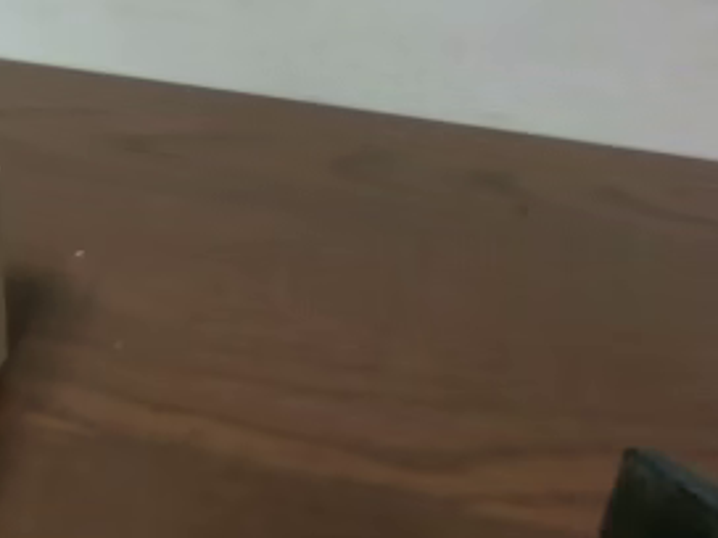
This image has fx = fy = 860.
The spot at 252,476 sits 12.7 in from the camera.
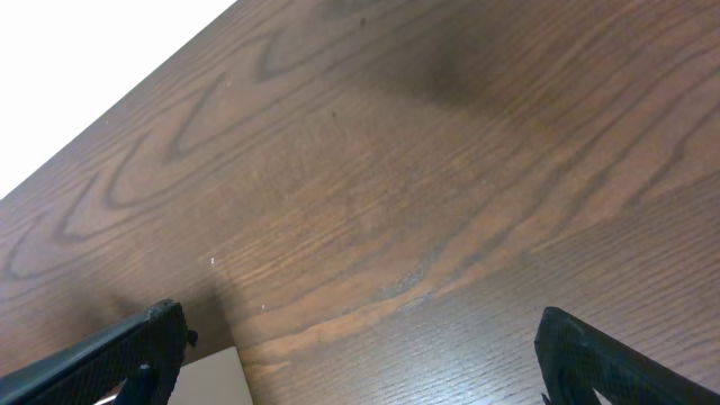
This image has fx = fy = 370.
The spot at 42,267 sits 17.7 in from the camera.
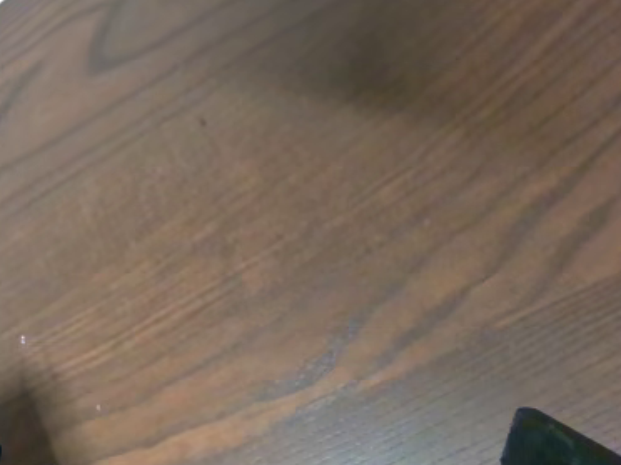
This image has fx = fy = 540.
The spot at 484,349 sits 10.6 in from the camera.
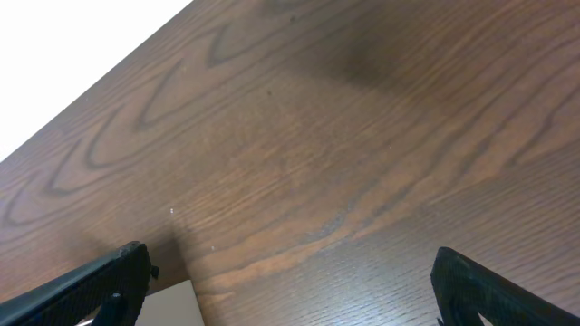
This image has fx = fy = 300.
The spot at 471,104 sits 9.9 in from the camera.
